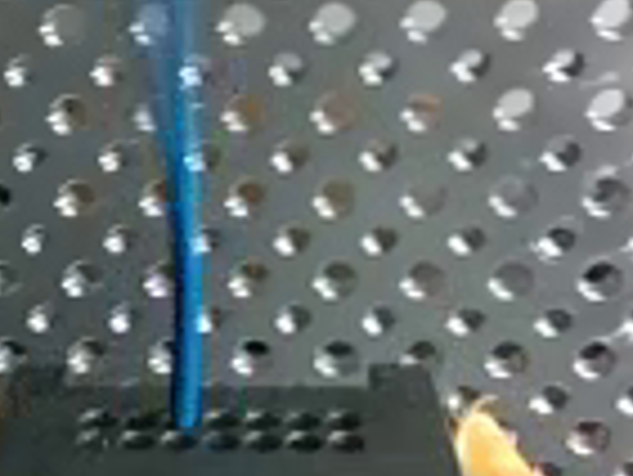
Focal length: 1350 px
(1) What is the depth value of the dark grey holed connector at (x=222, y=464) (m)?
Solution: 0.117 metres
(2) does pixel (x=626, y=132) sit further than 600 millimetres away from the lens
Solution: No
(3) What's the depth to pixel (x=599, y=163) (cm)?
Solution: 30.9 centimetres
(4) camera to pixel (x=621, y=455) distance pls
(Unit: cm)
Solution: 33.3 centimetres
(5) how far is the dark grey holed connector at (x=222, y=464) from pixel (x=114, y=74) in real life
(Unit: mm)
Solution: 199 millimetres
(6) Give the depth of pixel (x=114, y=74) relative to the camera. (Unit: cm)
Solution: 30.4 centimetres
